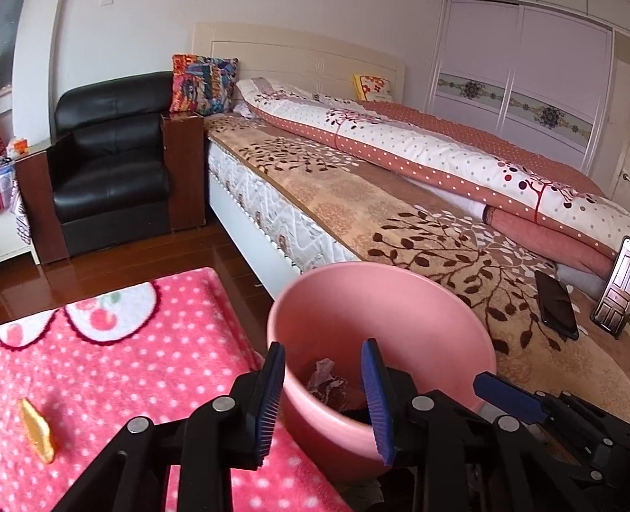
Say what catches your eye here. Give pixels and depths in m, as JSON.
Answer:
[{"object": "wood floor", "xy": [108, 265], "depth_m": 1.044}, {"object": "pink dotted blanket", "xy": [108, 365], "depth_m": 0.210}]

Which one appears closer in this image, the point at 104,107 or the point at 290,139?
the point at 290,139

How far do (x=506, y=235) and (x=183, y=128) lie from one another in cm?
119.8

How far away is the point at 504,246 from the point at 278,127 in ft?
3.263

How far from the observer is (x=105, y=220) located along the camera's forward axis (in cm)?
102.9

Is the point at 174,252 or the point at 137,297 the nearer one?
the point at 137,297

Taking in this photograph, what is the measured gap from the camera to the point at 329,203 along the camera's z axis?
0.561 meters

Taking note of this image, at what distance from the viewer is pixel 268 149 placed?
84.3 cm

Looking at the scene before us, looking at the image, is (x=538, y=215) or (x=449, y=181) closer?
(x=538, y=215)

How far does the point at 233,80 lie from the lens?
1.460 m

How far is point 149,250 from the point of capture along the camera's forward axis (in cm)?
116.1

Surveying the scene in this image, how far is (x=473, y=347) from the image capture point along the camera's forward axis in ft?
0.876

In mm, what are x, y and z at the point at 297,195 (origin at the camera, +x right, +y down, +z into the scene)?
(-37, -130, 618)

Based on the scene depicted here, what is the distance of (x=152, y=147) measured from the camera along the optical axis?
1282 mm

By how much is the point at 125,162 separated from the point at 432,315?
1.379m

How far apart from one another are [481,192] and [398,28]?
7.839 ft

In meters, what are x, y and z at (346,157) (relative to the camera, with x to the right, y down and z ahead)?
(0.090, -0.286, 0.811)

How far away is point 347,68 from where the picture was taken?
1879mm
